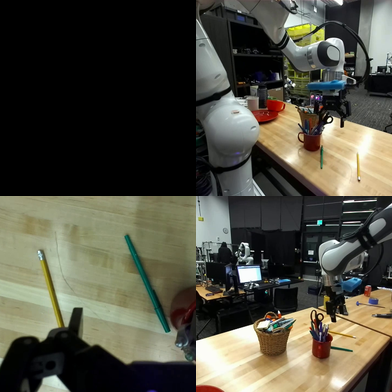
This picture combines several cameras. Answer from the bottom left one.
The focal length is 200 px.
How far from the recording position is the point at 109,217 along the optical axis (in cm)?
28.8

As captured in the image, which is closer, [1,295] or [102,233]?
[102,233]

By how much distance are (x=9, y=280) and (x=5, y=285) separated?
1.1cm

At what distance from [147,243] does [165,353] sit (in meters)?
0.168

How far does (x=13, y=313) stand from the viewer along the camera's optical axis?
1.080 feet

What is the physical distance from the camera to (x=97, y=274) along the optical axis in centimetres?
30.2

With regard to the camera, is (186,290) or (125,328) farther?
(125,328)

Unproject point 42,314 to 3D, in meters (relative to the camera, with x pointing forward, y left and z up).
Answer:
(0.323, 0.089, -0.033)

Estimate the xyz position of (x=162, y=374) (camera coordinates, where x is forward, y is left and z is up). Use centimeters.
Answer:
(8.7, -2.8, -3.5)

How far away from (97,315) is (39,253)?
5.07 inches

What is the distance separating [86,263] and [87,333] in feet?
0.356

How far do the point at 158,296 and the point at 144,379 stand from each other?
0.765 ft

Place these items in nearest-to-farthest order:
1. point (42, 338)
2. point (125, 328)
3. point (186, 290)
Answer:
point (186, 290) → point (125, 328) → point (42, 338)

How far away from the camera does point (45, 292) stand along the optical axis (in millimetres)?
317

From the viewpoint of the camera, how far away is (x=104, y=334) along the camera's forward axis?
0.314m

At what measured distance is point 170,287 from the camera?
291mm

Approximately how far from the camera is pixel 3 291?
12.84 inches

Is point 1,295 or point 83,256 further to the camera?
point 1,295

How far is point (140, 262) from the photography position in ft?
0.949

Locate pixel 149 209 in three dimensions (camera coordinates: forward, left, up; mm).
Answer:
(280, -73, 119)

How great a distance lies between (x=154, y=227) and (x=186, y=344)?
0.171 m

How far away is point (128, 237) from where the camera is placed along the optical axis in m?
0.286

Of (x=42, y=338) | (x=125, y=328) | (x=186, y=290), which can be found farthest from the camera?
(x=42, y=338)
